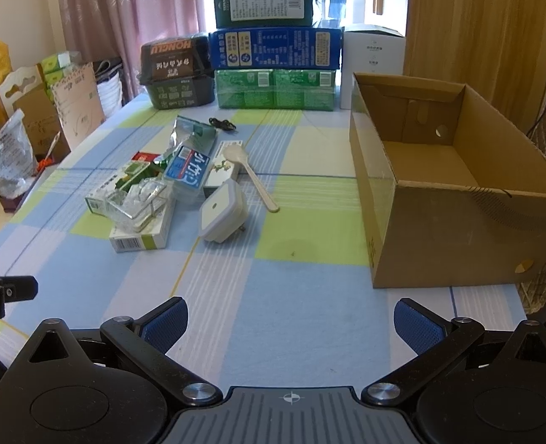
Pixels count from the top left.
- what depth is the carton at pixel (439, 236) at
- About 25.4 cm.
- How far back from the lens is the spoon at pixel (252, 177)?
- Depth: 44.2 cm.
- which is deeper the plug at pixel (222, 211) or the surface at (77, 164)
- The surface at (77, 164) sits farther back.
